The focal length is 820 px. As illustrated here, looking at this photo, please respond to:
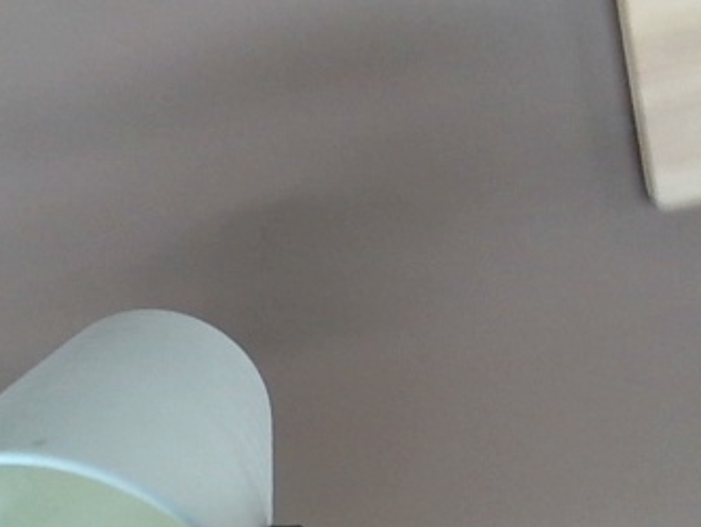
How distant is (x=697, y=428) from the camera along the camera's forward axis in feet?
1.301

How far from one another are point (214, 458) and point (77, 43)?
0.269 metres

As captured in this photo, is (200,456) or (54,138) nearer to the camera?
(200,456)

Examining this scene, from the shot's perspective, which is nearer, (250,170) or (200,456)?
(200,456)

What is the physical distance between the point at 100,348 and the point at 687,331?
29.2 cm

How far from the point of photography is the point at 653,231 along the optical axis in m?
0.365

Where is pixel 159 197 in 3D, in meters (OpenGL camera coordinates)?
(-0.090, 0.031, -0.383)

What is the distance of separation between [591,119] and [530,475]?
180 mm

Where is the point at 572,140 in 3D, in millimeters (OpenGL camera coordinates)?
(95, 52, -355)

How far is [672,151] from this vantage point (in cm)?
33.9

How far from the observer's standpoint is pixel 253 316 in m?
0.400

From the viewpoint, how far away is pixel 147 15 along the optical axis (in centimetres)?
35.4

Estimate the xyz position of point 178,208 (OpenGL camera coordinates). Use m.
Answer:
(-0.081, 0.026, -0.384)

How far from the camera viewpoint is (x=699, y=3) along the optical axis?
12.53 inches

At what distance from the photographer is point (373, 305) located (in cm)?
39.2

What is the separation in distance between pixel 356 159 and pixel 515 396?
0.139m

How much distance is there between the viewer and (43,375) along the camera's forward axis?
0.530ft

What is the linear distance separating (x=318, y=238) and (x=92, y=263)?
0.376ft

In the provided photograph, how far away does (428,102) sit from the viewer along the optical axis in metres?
0.355

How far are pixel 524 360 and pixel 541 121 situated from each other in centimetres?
11.4

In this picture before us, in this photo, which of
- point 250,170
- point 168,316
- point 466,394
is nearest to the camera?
point 168,316

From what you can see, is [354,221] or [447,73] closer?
[447,73]

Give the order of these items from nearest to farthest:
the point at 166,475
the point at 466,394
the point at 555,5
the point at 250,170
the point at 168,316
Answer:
the point at 166,475
the point at 168,316
the point at 555,5
the point at 250,170
the point at 466,394
